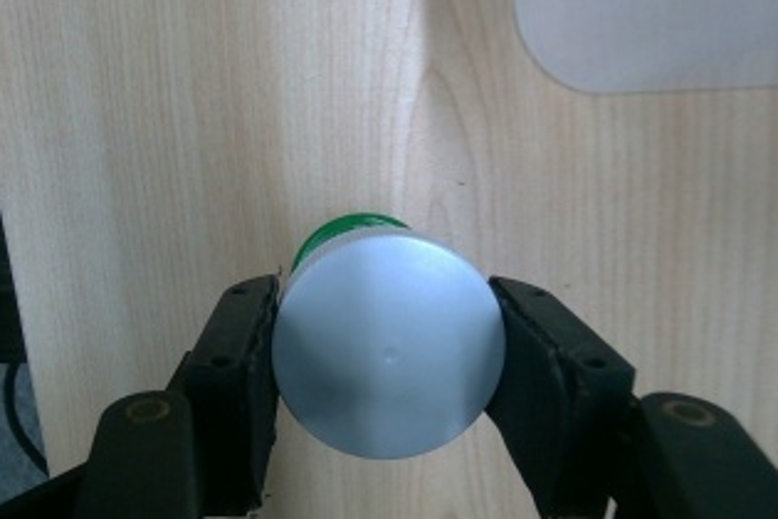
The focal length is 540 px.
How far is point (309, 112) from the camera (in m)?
0.161
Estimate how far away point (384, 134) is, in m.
0.163
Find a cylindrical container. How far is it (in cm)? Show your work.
Position in the image: (389, 327)
Edges: (284, 293), (489, 396)
Size in pixels = √((489 − 284)² + (396 − 293)²) = 229 px
Actual size ≈ 3.7 cm
Distance = focal length × actual size / size in pixels = 540 × 3.7 / 229 = 8.7 cm
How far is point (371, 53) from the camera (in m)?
0.158
